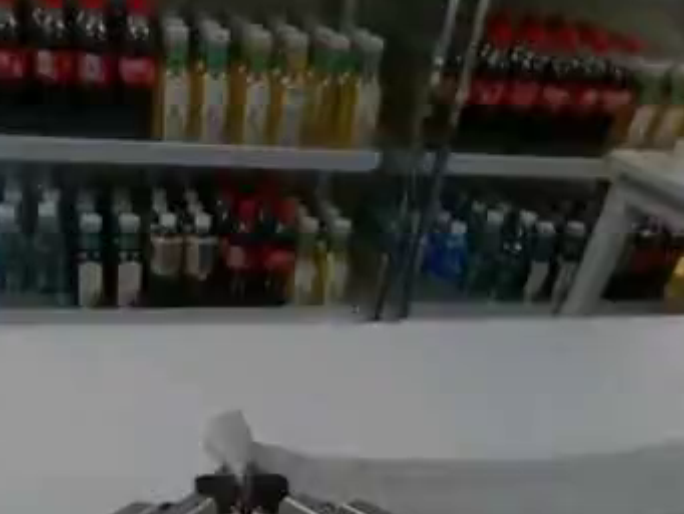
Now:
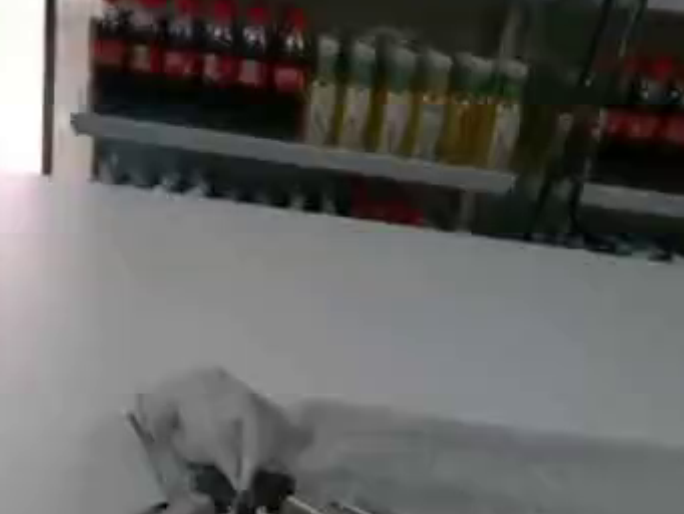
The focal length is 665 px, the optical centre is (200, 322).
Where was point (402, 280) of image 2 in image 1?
[387, 447]
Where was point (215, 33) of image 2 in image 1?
[45, 23]
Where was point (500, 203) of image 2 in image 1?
[366, 179]
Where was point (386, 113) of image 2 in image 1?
[246, 101]
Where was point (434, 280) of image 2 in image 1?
[418, 435]
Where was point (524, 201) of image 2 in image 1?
[389, 176]
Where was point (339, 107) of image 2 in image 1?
[196, 98]
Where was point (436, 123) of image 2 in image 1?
[298, 106]
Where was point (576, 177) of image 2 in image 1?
[439, 151]
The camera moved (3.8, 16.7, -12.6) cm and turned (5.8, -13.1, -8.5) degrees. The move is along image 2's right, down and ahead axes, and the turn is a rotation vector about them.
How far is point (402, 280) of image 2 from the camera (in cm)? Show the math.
Match in image 1: (387, 447)
Lens distortion: small
Without the rotation = (387, 447) rotated by (-5.8, 13.1, 8.5) degrees = (544, 576)
Parallax in y = 576 - 280 = 296 px
Pixels from centre = 576 - 322 = 254 px
Depth = (focal length × move down - pixels from centre × move ahead) / parallax = (665 × 16.7 - 254 × (-12.6)) / 296 = (11105.5 - (-3200.4)) / 296 = 14305.9 / 296 = 48.3 cm
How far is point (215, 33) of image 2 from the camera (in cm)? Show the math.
Match in image 1: (45, 23)
Lens distortion: small
Without the rotation = (45, 23) rotated by (-5.8, 13.1, 8.5) degrees = (240, 98)
Parallax in y = 98 - 33 = 65 px
Pixels from centre = 98 - 322 = -224 px
Depth = (focal length × move down - pixels from centre × move ahead) / parallax = (665 × 16.7 - (-224) × (-12.6)) / 65 = (11105.5 - 2822.4) / 65 = 8283.1 / 65 = 127.4 cm
